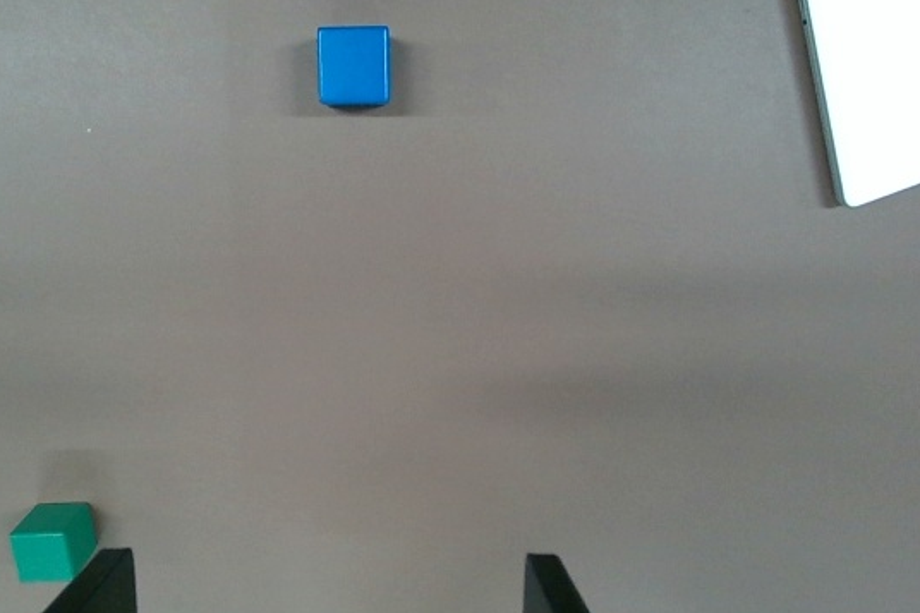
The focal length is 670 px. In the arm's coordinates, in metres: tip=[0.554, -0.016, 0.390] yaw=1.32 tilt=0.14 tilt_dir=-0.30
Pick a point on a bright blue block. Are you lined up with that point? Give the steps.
Bright blue block: pixel (354, 52)
Going straight down, the gripper lands at: (365, 280)
Offset right in the image: about -0.004 m
Offset up in the image: about 0.168 m
Image right, in the arm's axes = (cos(yaw), sin(yaw)) = (cos(1.32), sin(1.32)) = (0.248, 0.969)
Image up, in the arm's axes = (-sin(yaw), cos(yaw)) = (-0.969, 0.248)
Move = offset right * image right + offset up * image up = -0.004 * (0.248, 0.969) + 0.168 * (-0.969, 0.248) = (-0.164, 0.038) m
New position = tip + move = (0.554, -0.016) + (-0.164, 0.038) = (0.390, 0.022) m
Length of the move = sqrt((-0.164)^2 + 0.038^2) = 0.168 m
Lined up (within 0.02 m)? 0.168 >= 0.02, so no
